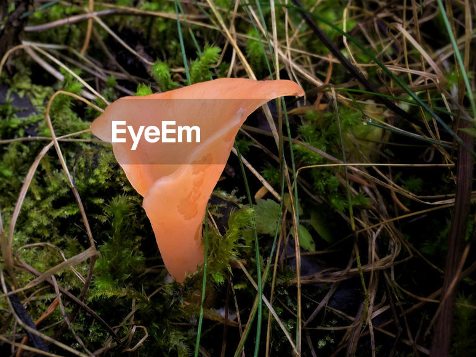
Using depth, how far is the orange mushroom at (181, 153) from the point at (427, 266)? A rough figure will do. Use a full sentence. Going straight from the orange mushroom at (181, 153) to the point at (427, 266) covers 86 mm.
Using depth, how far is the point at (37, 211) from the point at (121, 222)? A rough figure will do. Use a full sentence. Going straight from the point at (37, 211) to the point at (121, 222) covers 30 mm.
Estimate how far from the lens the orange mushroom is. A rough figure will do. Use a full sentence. The orange mushroom lies at roughly 124 mm from the camera.
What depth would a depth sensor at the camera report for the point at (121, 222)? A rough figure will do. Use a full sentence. The z-distance from the camera to the point at (121, 222) is 145 mm.
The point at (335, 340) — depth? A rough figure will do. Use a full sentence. The camera sees the point at (335, 340) at a depth of 140 mm.
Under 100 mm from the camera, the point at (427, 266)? No
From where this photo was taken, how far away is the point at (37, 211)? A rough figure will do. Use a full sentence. The distance from the camera to the point at (37, 211) comes out to 154 mm.
